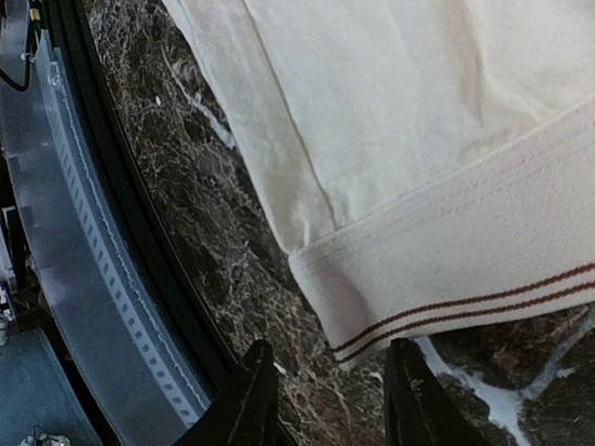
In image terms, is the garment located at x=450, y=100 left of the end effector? No.
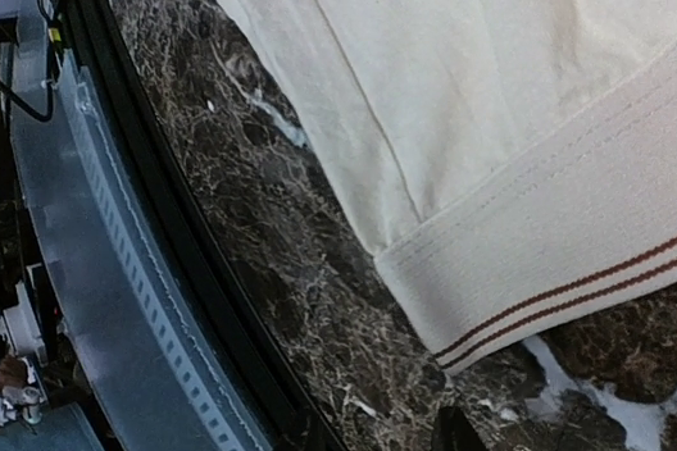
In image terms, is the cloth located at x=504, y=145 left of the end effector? No.
